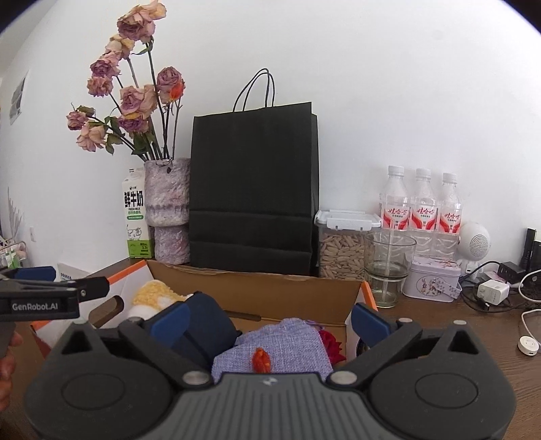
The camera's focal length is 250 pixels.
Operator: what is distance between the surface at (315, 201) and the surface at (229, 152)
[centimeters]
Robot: Around 18.8 cm, point to point.
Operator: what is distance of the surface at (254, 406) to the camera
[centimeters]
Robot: The surface at (254, 406) sits about 4.5 cm away.
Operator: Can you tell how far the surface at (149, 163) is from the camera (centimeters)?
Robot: I'd estimate 48.2 cm.
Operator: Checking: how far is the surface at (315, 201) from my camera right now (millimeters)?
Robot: Depth: 456 mm.
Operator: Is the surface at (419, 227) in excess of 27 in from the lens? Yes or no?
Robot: no
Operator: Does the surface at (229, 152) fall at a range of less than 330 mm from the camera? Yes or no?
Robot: no
